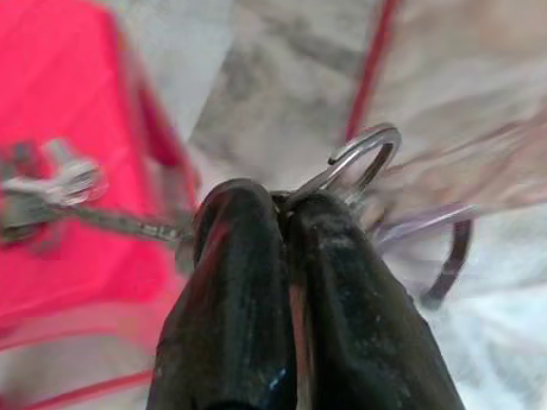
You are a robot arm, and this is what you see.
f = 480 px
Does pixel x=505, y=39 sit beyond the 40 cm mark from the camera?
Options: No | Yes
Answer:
No
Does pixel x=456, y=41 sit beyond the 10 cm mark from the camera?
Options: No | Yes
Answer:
Yes
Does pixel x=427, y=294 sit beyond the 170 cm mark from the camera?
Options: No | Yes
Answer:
No
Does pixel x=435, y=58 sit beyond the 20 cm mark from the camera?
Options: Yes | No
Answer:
Yes
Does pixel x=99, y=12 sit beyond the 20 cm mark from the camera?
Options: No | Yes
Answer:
Yes
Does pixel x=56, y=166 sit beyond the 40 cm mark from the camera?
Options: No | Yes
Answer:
No
